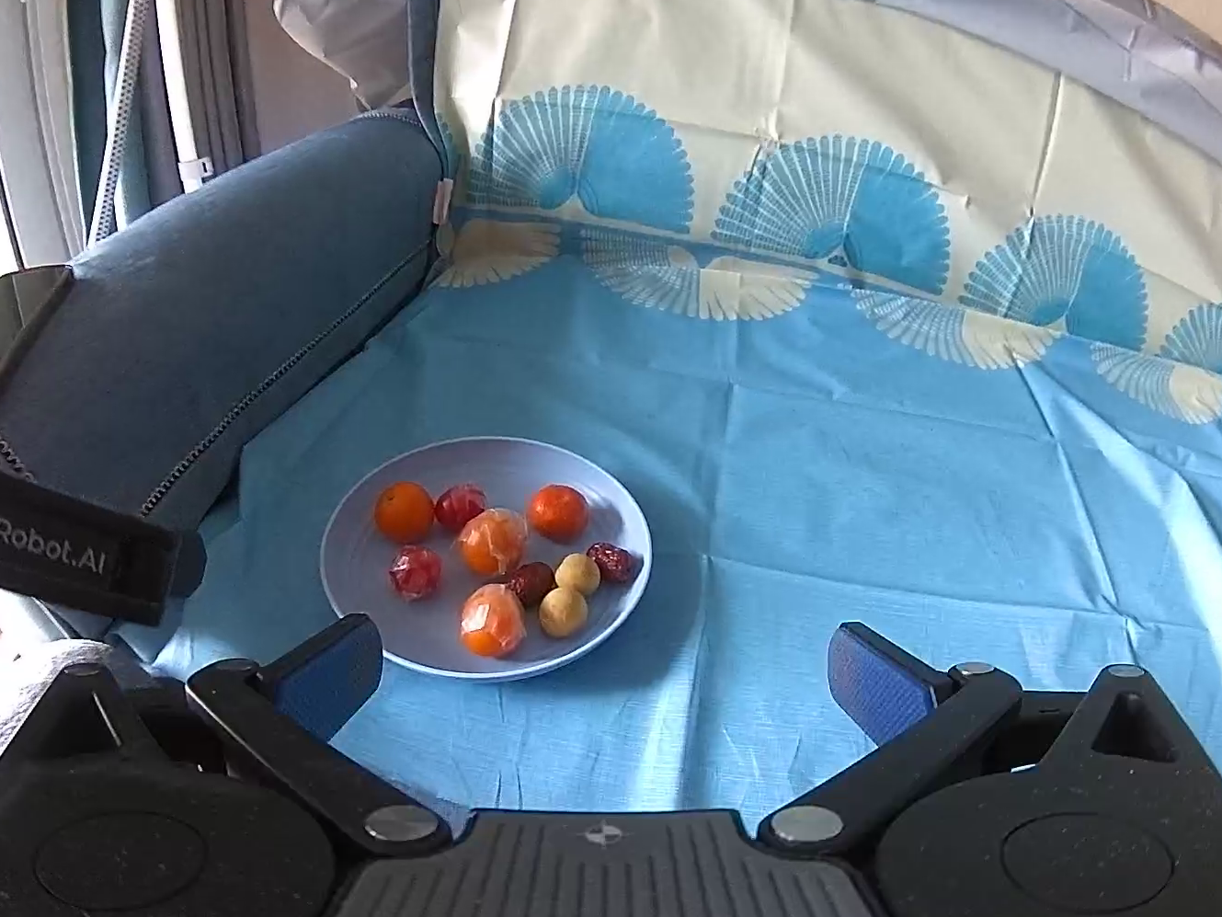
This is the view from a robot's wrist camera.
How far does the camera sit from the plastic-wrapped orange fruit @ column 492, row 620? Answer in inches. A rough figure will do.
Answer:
13 in.
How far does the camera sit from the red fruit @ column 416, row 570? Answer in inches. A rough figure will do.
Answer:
15 in.
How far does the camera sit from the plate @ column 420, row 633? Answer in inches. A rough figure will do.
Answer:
14 in.
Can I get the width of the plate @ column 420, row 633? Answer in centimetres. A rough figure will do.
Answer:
19 cm.
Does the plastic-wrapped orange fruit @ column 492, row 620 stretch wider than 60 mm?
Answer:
No.
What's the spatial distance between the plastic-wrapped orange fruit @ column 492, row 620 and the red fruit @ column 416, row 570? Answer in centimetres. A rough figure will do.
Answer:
6 cm.
